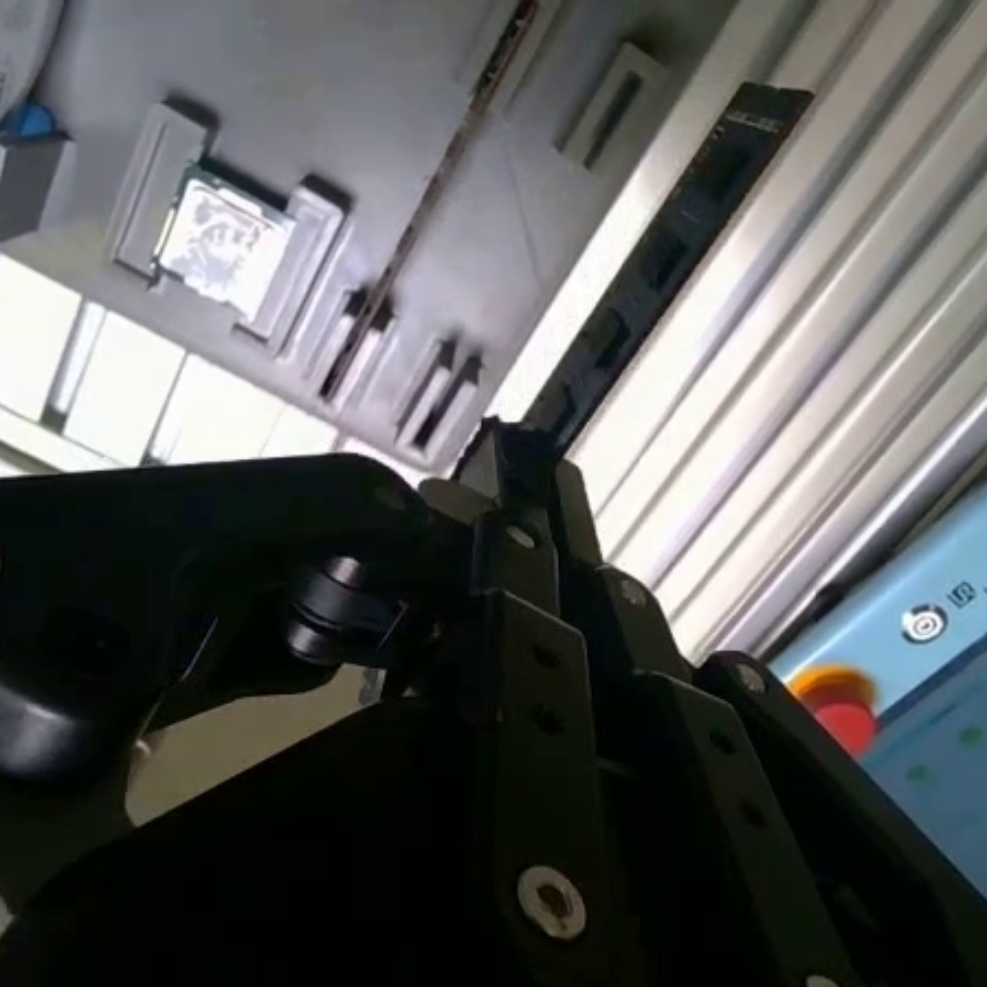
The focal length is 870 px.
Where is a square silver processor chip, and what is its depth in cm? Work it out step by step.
Pixel: (223, 240)
Opposite edges: (169, 216), (274, 271)
Apparent span = sqrt((274 - 169)**2 + (271 - 216)**2) = 119 px
True span ~ 3.7 cm
Distance from the camera = focal length * true span / apparent span = 870 * 3.7 / 119 = 27.1 cm
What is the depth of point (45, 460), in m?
0.338
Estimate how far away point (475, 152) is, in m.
0.277
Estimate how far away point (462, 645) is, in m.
0.095
